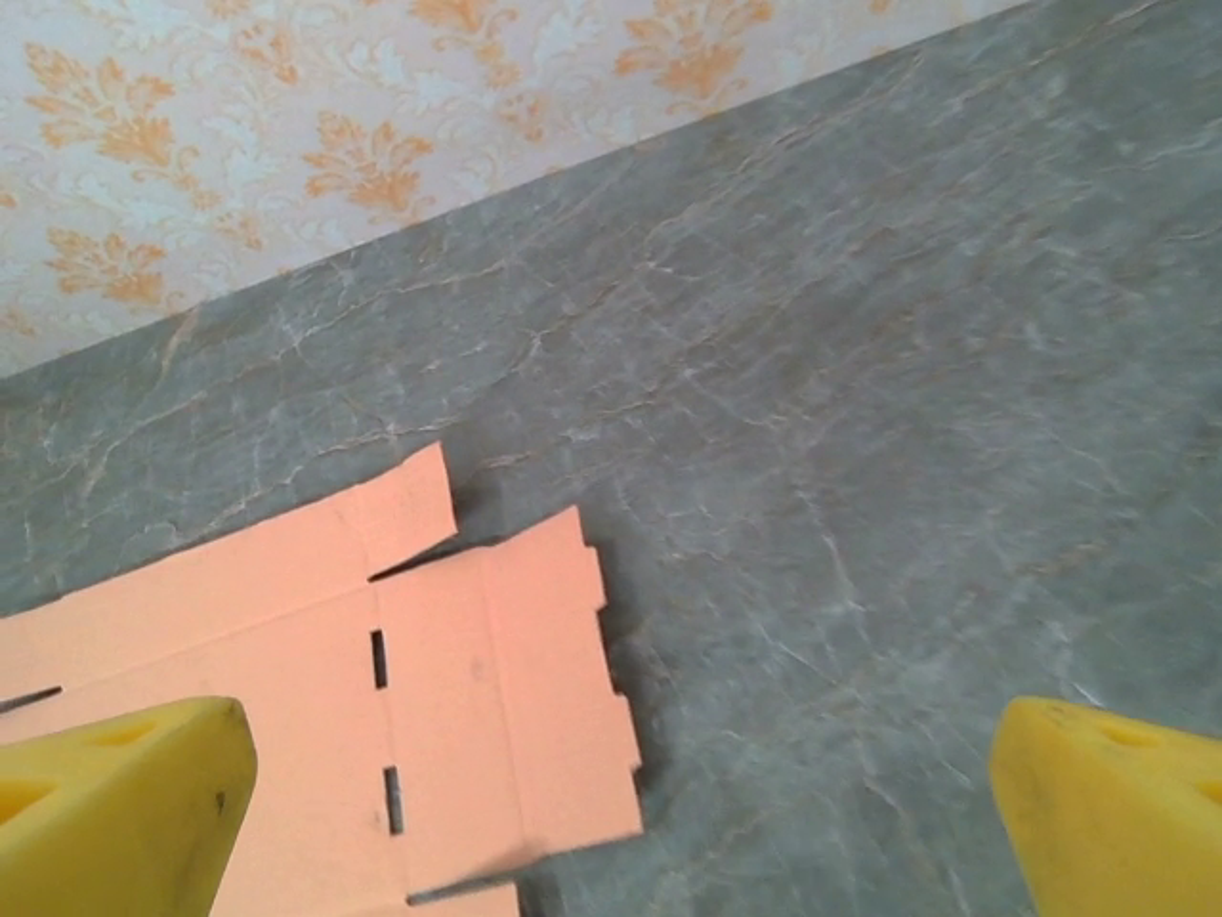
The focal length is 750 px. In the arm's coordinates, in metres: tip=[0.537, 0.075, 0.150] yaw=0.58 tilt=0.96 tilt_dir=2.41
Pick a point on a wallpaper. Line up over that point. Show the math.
Wallpaper: pixel (197, 148)
Spot straight below the gripper: (787, 779)
Offset right in the picture ≈ -0.199 m
Offset up in the picture ≈ 0.234 m
Picture right, in the arm's axes = (cos(yaw), sin(yaw)) = (cos(0.58), sin(0.58)) = (0.836, 0.548)
Picture up, in the arm's axes = (-sin(yaw), cos(yaw)) = (-0.548, 0.836)
Move = offset right × picture right + offset up × picture up = -0.199 × (0.836, 0.548) + 0.234 × (-0.548, 0.836) = (-0.295, 0.087) m
Target = tip + move = (0.537, 0.075) + (-0.295, 0.087) = (0.242, 0.162) m
Distance to move = √((-0.295)² + 0.087²) = 0.308 m
Lined up before the move (within 0.02 m)? 0.308 ≥ 0.02, so no
